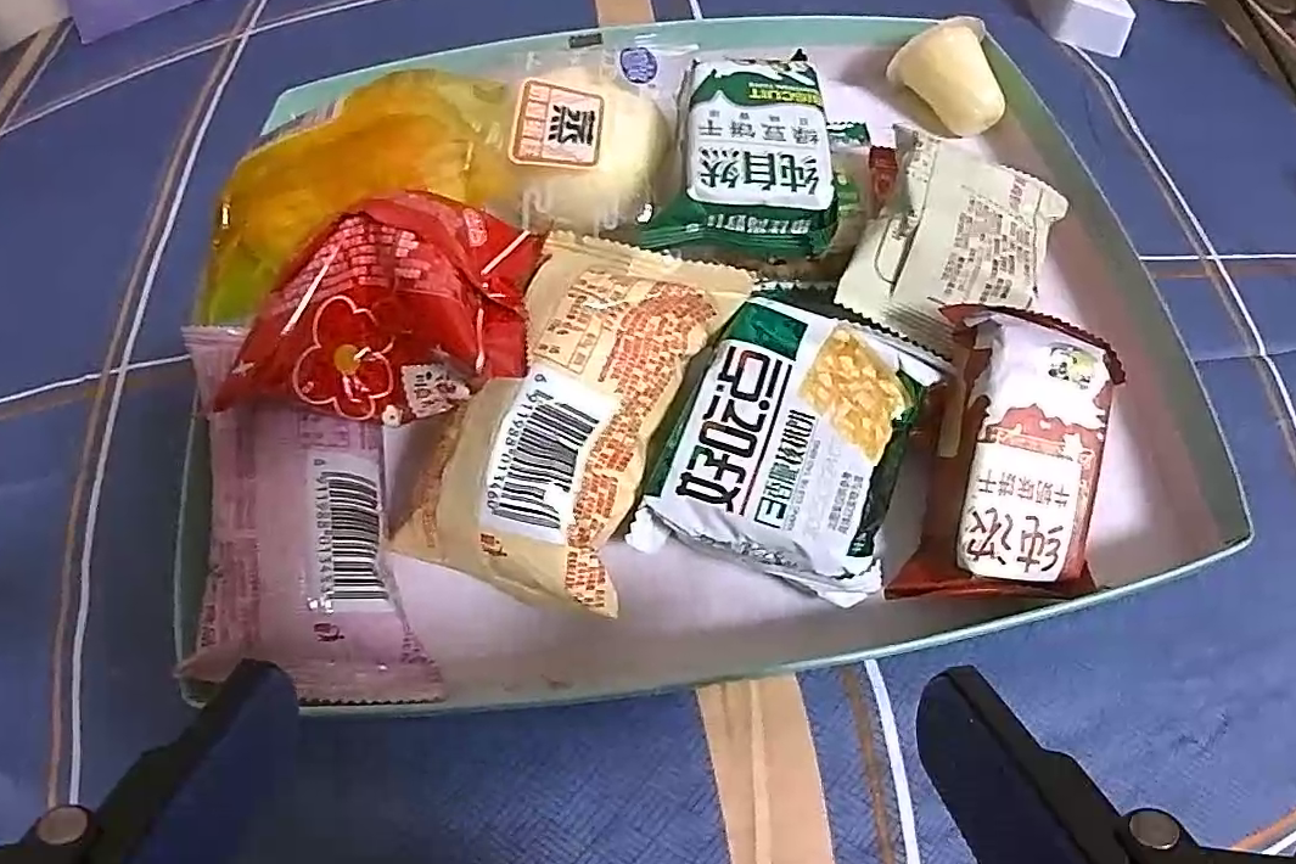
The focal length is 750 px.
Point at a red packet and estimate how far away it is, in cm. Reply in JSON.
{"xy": [382, 309], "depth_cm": 16.4}
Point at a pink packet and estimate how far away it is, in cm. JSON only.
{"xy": [303, 553], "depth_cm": 15.9}
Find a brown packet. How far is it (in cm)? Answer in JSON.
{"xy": [1033, 467], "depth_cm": 16.1}
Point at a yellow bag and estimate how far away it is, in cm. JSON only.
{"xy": [334, 163], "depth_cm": 19.1}
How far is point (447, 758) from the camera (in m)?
0.174
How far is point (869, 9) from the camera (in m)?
0.301
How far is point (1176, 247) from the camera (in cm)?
22.9
